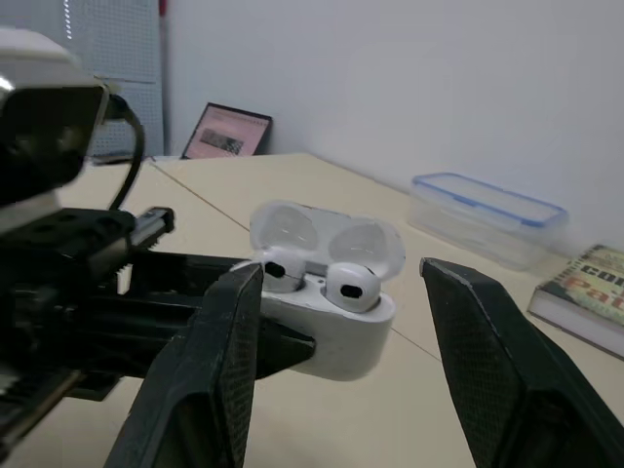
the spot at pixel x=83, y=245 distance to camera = 11.9 cm
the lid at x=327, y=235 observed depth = 12.3 cm
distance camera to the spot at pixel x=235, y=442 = 6.9 cm
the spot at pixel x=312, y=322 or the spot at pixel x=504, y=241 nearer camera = the spot at pixel x=312, y=322
